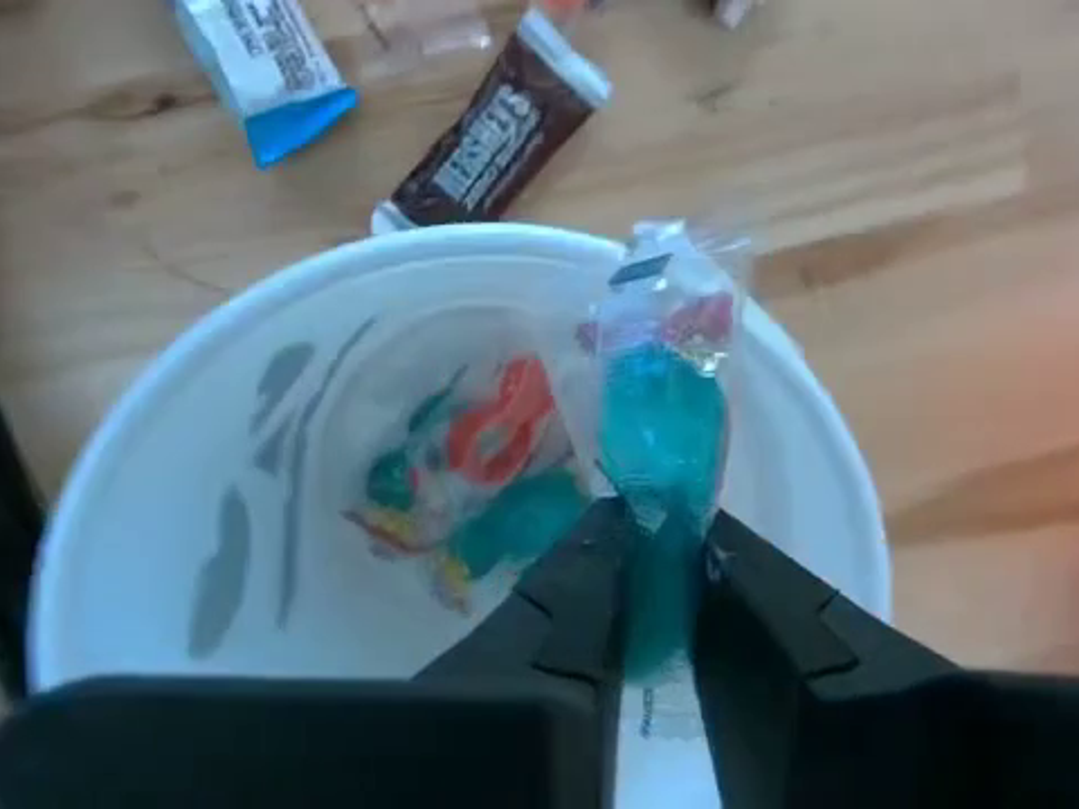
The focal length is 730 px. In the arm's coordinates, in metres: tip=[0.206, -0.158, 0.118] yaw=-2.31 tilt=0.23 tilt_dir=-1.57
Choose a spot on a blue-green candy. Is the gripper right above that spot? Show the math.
Blue-green candy: pixel (662, 439)
Where the gripper would land: (563, 403)
Error right in the picture ≈ -0.003 m
Error up in the picture ≈ 0.018 m, ignoring height (the point only appears below the landing spot because of the viewpoint)
Picture right, in the arm's axes = (cos(yaw), sin(yaw)) = (cos(-2.31), sin(-2.31)) = (-0.674, -0.739)
Picture up, in the arm's axes = (-sin(yaw), cos(yaw)) = (0.739, -0.674)
Move = error right × picture right + error up × picture up = -0.003 × (-0.674, -0.739) + 0.018 × (0.739, -0.674) = (0.015, -0.010) m
Goal = tip + move = (0.206, -0.158) + (0.015, -0.010) = (0.221, -0.168) m
Length of the move = √(0.015² + (-0.010)²) = 0.018 m
Lined up (within 0.02 m)? 0.018 < 0.02, so yes
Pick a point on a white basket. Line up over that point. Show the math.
White basket: pixel (142, 482)
Where the gripper would land: (563, 403)
Error right in the picture ≈ -0.088 m
Error up in the picture ≈ 0.003 m
Picture right, in the arm's axes = (cos(yaw), sin(yaw)) = (cos(-2.31), sin(-2.31)) = (-0.674, -0.739)
Picture up, in the arm's axes = (-sin(yaw), cos(yaw)) = (0.739, -0.674)
Move = error right × picture right + error up × picture up = -0.088 × (-0.674, -0.739) + 0.003 × (0.739, -0.674) = (0.062, 0.063) m
Goal = tip + move = (0.206, -0.158) + (0.062, 0.063) = (0.268, -0.095) m
Length of the move = √(0.062² + 0.063²) = 0.088 m
Already lined up (within 0.02 m)? 0.088 ≥ 0.02, so no
